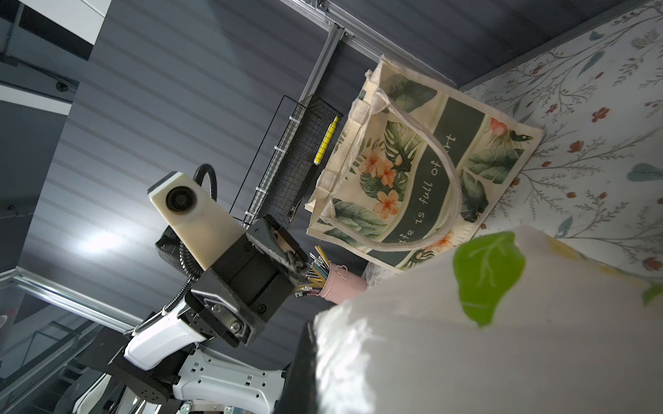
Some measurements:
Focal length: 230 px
> Please determine whether the point at (198, 103) is closer to the camera than the point at (515, 60).
no
> How far does the point at (172, 284) lie from the point of view of this shot? Round it. Tell me briefly.
About 0.72m.
> 1m — is the point at (284, 186) closer than that to the camera?
yes
> Compared with the point at (235, 258), is the point at (258, 61) closer to the camera?
no
> Tell me how far it is between the point at (198, 103) and the point at (172, 284). Round it. Answer in a sentence.
It's about 0.52m.
> Less than 0.29m between the lens and the point at (274, 287)?
yes
> how far away is the point at (258, 61) from the point at (274, 287)
Round it. Tell me briefly.
Just about 0.64m.
